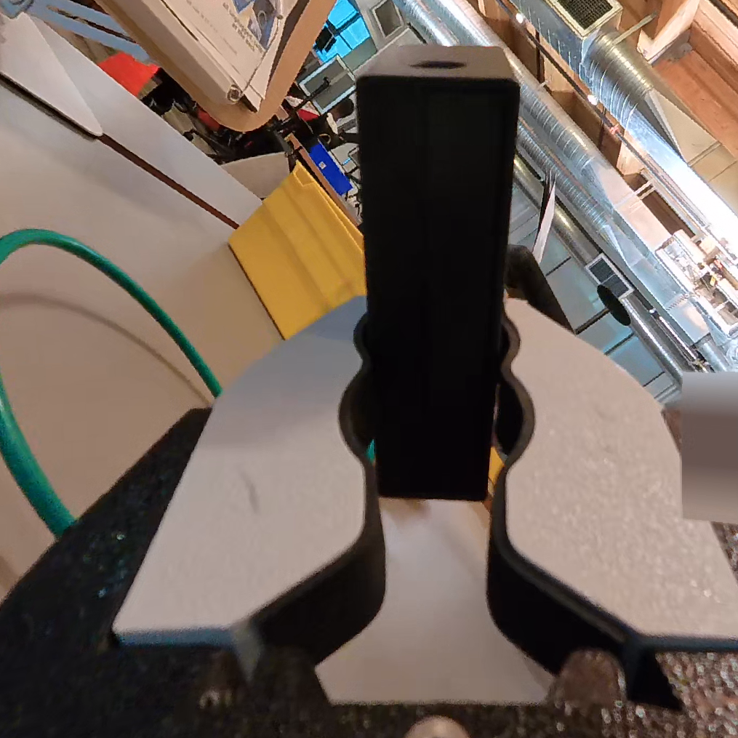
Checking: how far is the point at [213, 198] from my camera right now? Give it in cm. 65.7 cm
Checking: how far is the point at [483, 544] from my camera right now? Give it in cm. 66.6 cm
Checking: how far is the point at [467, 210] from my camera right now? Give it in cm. 9.2 cm
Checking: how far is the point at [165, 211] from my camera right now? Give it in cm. 49.0 cm
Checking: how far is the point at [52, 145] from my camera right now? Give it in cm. 38.7 cm
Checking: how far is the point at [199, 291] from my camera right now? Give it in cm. 43.7 cm
